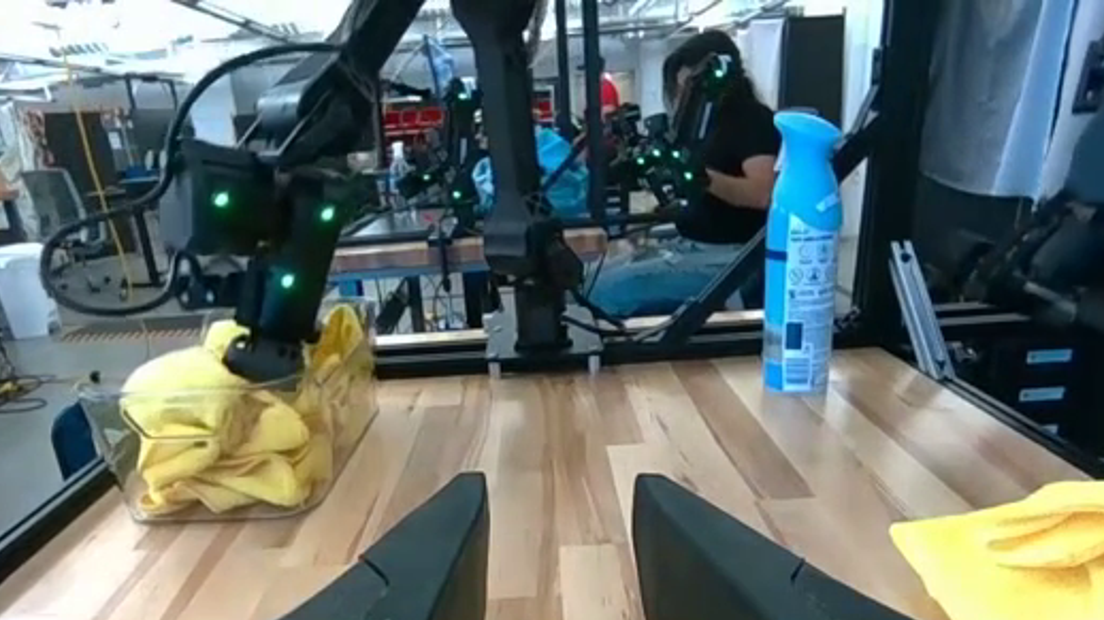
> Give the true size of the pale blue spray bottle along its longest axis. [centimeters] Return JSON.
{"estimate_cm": 23.7}
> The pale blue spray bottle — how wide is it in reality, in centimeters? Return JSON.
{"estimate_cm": 5.5}
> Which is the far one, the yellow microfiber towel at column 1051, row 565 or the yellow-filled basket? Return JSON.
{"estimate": "yellow-filled basket"}
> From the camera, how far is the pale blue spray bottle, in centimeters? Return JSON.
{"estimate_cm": 56.6}
